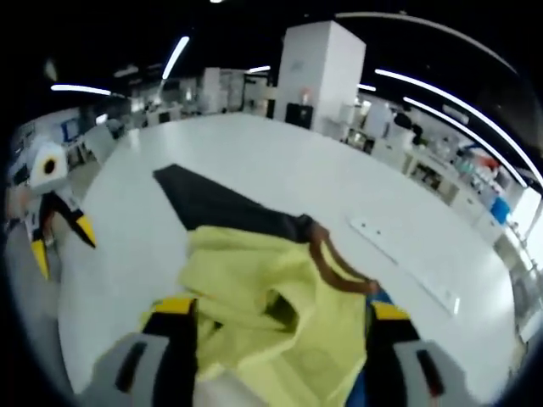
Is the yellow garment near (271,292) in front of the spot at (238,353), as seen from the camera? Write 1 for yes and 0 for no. 0
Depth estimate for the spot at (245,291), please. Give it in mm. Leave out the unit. 162
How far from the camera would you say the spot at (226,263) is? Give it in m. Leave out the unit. 0.181
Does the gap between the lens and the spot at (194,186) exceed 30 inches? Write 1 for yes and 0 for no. 0
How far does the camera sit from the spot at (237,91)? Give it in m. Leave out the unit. 4.728
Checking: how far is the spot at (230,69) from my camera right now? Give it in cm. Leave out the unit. 409.6
